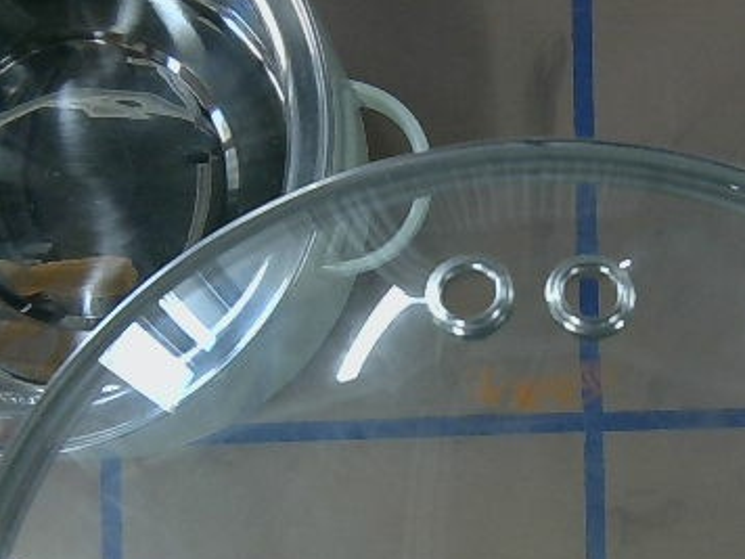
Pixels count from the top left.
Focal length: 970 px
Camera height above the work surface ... 48.3 centimetres
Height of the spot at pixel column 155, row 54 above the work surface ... 5.2 centimetres
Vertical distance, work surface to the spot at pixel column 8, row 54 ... 5.1 centimetres
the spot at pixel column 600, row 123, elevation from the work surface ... 0.0 centimetres
